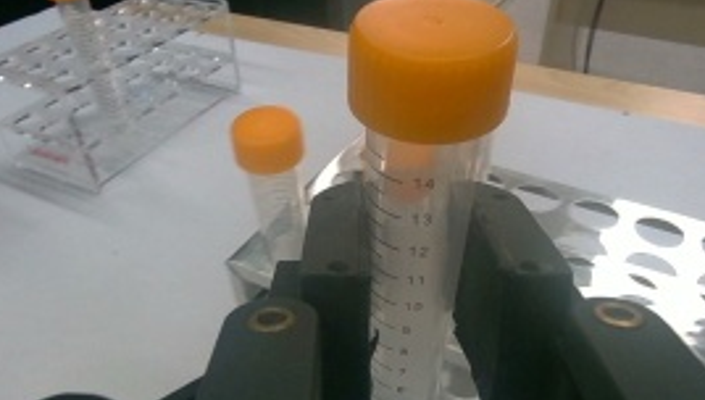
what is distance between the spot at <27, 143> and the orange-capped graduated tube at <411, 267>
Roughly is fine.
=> ~364 mm.
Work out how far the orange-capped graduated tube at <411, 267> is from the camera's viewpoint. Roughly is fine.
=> ~83 mm.
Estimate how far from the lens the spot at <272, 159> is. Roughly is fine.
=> ~165 mm.
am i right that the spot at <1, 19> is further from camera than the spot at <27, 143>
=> Yep.
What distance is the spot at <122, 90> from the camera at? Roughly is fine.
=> ~376 mm.
